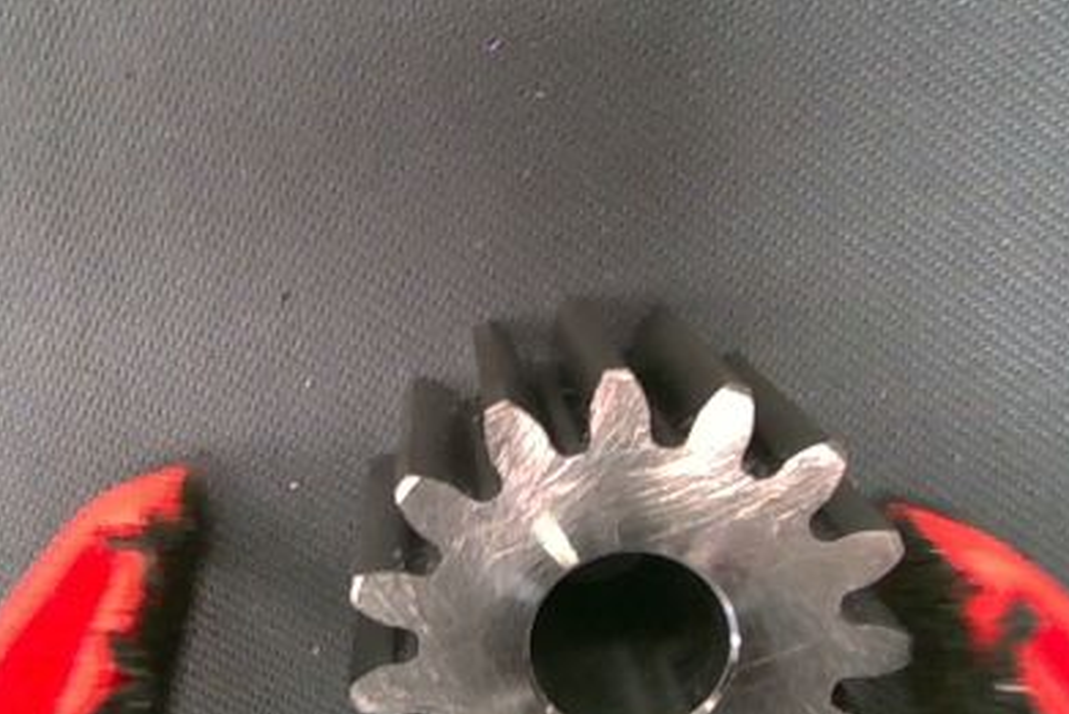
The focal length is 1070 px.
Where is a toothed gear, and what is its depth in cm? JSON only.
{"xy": [684, 501], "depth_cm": 7.4}
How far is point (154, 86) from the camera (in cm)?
9.3
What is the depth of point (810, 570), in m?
0.074
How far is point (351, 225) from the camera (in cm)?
9.5
